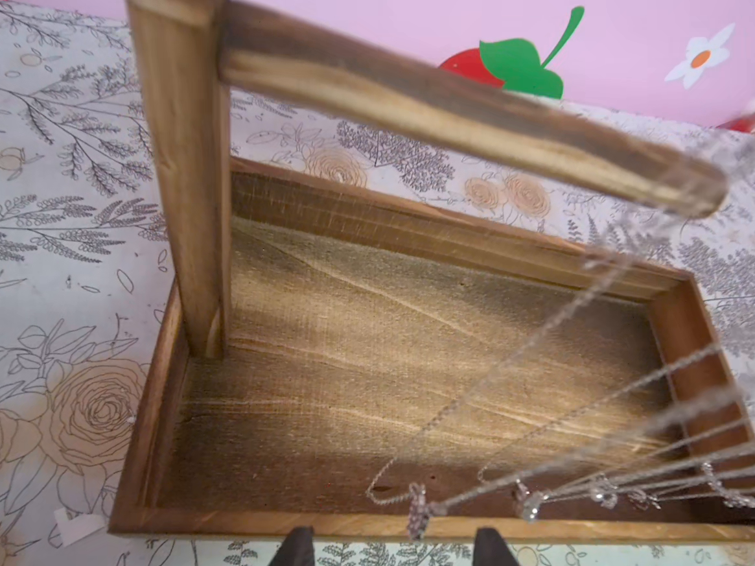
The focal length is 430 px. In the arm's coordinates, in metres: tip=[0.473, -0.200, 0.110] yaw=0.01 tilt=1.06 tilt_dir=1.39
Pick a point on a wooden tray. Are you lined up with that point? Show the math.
Wooden tray: at (387, 292)
Where the gripper would land if it went straight down: (327, 565)
Gap right in the picture ≈ 0.020 m
Gap up in the picture ≈ 0.120 m
Picture right, in the arm's axes = (cos(yaw), sin(yaw)) = (cos(0.01), sin(0.01)) = (1.000, 0.010)
Picture up, in the arm's axes = (-sin(yaw), cos(yaw)) = (-0.010, 1.000)
Move = gap right × picture right + gap up × picture up = 0.020 × (1.000, 0.010) + 0.120 × (-0.010, 1.000) = (0.019, 0.120) m
New position = tip + move = (0.473, -0.200) + (0.019, 0.120) = (0.492, -0.080) m
Length of the move = √(0.019² + 0.120²) = 0.121 m
Lined up (within 0.02 m)? 0.121 ≥ 0.02, so no
